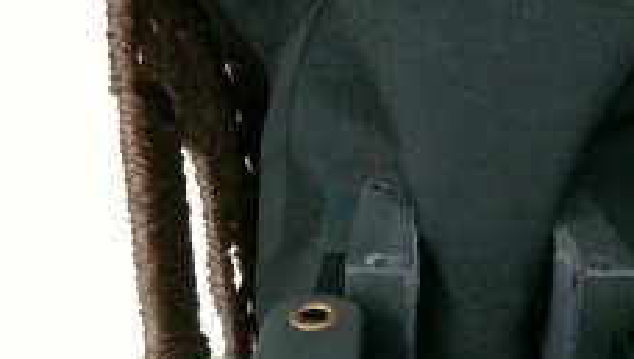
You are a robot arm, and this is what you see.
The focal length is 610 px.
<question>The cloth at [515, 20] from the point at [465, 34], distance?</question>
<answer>Approx. 0.3 inches.</answer>
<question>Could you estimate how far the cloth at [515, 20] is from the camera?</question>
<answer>Approx. 3.6 inches.</answer>
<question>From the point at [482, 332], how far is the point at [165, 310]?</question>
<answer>Approx. 4.1 inches.</answer>
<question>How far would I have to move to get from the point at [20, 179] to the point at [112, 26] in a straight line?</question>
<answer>Approx. 6.7 inches.</answer>
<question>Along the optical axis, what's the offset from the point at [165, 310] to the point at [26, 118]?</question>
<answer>Approx. 7.2 inches.</answer>
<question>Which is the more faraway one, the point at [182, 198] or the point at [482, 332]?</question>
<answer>The point at [182, 198].</answer>
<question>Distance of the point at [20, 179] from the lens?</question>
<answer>Approx. 13.3 inches.</answer>
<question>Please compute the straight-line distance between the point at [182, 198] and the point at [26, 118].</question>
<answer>Approx. 7.7 inches.</answer>
